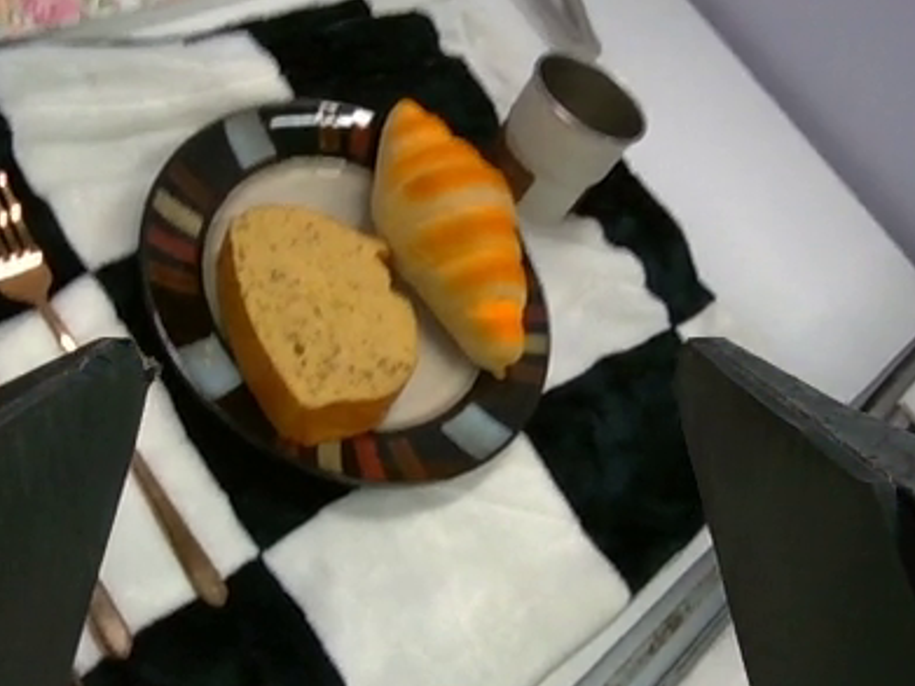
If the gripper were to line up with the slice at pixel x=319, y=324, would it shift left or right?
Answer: Left
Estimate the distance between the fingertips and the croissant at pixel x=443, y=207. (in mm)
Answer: About 319 millimetres
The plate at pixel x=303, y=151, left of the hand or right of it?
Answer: Left
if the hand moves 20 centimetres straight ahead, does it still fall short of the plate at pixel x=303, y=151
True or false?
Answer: True
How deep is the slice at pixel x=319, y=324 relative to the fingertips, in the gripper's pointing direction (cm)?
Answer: About 16.1 centimetres
